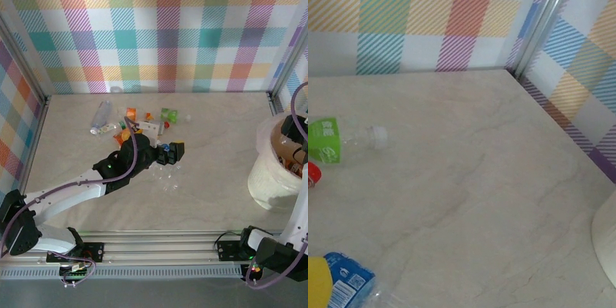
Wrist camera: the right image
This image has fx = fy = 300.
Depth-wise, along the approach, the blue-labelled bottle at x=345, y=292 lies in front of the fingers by 11.3 centimetres.
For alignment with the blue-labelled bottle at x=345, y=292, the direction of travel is left.
